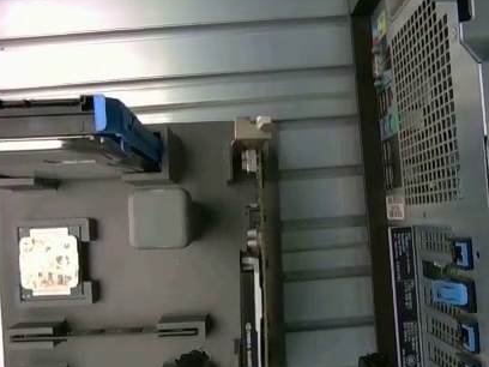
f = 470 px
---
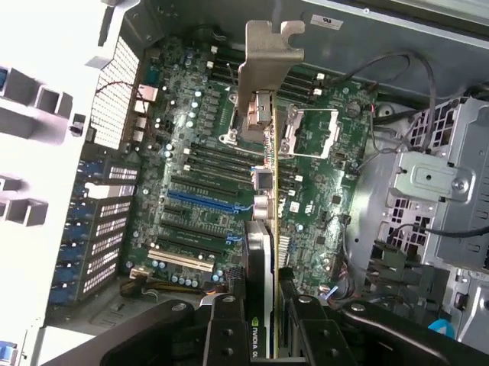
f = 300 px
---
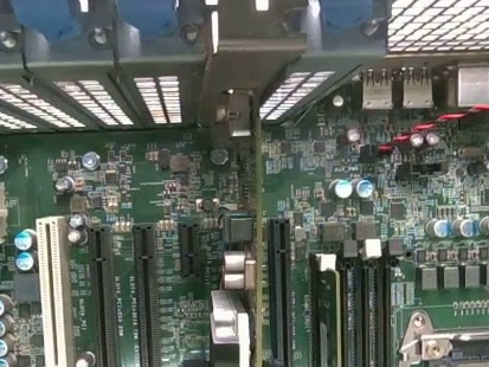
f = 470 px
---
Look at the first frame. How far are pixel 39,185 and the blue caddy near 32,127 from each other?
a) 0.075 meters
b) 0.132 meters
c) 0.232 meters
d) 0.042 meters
b
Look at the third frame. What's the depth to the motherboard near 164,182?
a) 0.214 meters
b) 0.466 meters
a
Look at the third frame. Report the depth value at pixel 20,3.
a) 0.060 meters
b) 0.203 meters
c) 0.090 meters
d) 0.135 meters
c
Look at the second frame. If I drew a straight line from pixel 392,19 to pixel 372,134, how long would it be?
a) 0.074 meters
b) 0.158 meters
b
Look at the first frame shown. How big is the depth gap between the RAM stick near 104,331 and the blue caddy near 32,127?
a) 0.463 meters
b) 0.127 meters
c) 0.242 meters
b
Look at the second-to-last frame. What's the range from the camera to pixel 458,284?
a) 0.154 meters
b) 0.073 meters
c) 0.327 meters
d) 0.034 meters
c
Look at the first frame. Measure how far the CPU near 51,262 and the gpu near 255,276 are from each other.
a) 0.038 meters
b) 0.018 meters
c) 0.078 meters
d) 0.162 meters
d
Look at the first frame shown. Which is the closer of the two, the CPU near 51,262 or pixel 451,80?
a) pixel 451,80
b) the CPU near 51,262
a
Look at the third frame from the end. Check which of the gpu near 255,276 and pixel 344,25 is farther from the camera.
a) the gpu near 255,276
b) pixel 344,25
b
